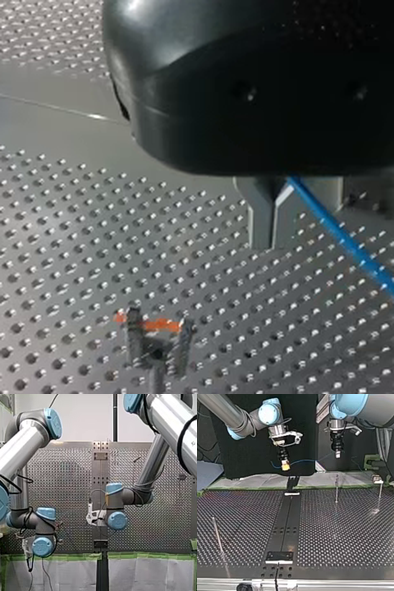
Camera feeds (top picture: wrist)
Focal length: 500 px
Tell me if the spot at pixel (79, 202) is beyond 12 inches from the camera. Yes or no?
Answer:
yes
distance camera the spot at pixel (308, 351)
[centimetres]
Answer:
40 centimetres
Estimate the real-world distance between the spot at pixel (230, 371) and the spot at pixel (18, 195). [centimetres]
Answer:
25 centimetres
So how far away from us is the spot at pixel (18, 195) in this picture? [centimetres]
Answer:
47 centimetres
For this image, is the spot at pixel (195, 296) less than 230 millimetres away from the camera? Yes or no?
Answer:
no
